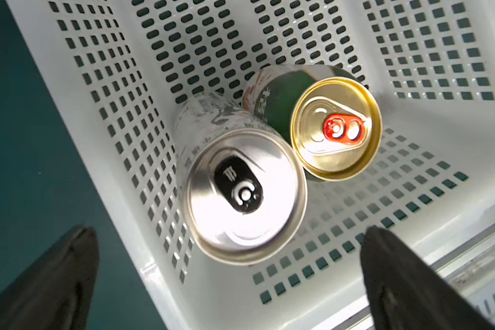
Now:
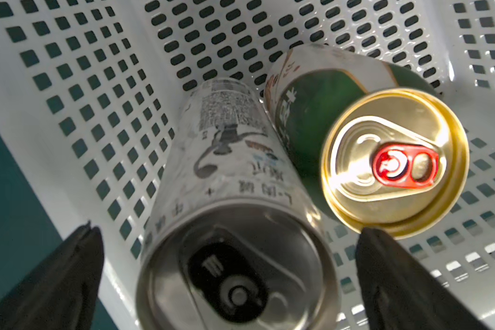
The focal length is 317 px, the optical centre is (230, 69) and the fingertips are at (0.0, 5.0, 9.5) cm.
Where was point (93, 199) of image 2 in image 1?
[122, 169]
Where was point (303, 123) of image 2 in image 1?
[277, 106]
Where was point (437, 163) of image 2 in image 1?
[363, 127]
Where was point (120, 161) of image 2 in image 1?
[136, 147]
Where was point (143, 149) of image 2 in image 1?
[150, 143]
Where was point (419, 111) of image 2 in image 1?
[350, 93]
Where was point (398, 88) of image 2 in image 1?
[336, 77]
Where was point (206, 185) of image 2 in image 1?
[224, 126]
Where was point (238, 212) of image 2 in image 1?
[244, 139]
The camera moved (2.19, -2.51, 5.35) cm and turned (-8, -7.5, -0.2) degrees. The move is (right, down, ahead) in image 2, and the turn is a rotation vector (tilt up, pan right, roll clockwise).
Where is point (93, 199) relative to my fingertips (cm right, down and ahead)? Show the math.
Same point in image 1: (122, 169)
Lens distortion: small
Without the rotation = (122, 169) rotated by (8, 7.5, 0.2) degrees = (169, 119)
Shift in y = 119 − 199 = -80 px
Pixels from centre = 119 − 69 = 50 px
Depth = (focal length × move down − pixels from centre × move ahead) / shift = (317 × (-2.51) − 50 × 5.35) / (-80) = (-795.67 − 267.5) / (-80) = -1063.17 / (-80) = 13.3 cm
Right of the camera ≈ -5.7 cm
Down from the camera ≈ 5.1 cm
Offset = (right, down, depth) − fingertips = (-5.7, 5.1, 13.3) − (0.0, 5.0, 9.5) = (-5.7, 0.1, 3.8) cm
Is that point where the fingertips would close? no
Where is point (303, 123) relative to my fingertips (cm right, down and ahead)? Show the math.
Same point in image 1: (277, 106)
Lens distortion: small
Without the rotation = (277, 106) rotated by (8, 7.5, 0.2) degrees = (320, 62)
Shift in y = 62 − 123 = -61 px
Pixels from centre = 62 − 69 = -7 px
Depth = (focal length × move down − pixels from centre × move ahead) / shift = (317 × (-2.51) − (-7) × 5.35) / (-61) = (-795.67 − (-37.45)) / (-61) = -758.22 / (-61) = 12.4 cm
Right of the camera = (x − centre x) × depth / focal length = (303 − 230) × 12.4 / 317 = 2.9 cm
Down from the camera = (y − centre y) × depth / focal length = (123 − 69) × 12.4 / 317 = 2.1 cm
Offset = (right, down, depth) − fingertips = (2.9, 2.1, 12.4) − (0.0, 5.0, 9.5) = (2.9, -2.9, 2.9) cm
Is that point where the fingertips would close? no
